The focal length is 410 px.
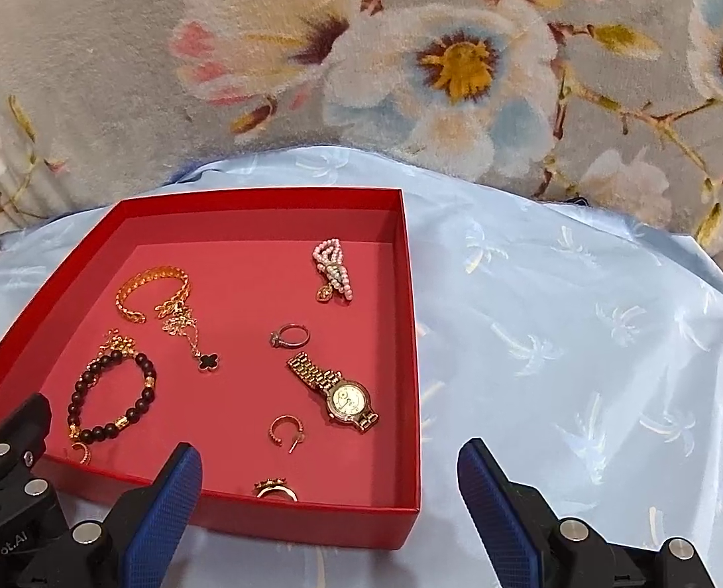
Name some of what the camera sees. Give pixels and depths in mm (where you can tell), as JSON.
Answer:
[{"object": "dark bead bracelet", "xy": [110, 392]}, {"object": "black clover pendant", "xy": [207, 360], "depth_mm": 232}, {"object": "blue cloth", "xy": [626, 362], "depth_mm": 238}, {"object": "gold chain bracelet", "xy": [153, 293]}, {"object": "pearl bow", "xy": [333, 276], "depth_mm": 281}, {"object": "grey floral blanket", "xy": [395, 31], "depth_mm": 304}]

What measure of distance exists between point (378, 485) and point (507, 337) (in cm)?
13.7

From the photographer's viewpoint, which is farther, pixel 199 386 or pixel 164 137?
pixel 164 137

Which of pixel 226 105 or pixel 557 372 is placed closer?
pixel 557 372

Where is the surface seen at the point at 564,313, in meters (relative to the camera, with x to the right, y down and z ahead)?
(0.148, 0.010, 0.274)

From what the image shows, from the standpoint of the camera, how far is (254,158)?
0.383 meters

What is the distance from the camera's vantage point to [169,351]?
23.9cm

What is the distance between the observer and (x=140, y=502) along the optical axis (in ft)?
0.236

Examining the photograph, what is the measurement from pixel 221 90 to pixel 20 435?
1.139 ft

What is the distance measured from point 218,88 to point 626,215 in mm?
441

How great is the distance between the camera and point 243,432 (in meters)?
0.198

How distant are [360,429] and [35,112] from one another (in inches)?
19.12

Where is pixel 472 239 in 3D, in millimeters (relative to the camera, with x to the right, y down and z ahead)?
(89, -45, 321)

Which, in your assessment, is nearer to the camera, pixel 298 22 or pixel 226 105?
pixel 298 22

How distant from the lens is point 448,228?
32.7cm

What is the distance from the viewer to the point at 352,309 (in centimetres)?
27.2

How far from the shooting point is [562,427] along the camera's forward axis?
7.98 inches

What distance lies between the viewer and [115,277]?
0.302 meters
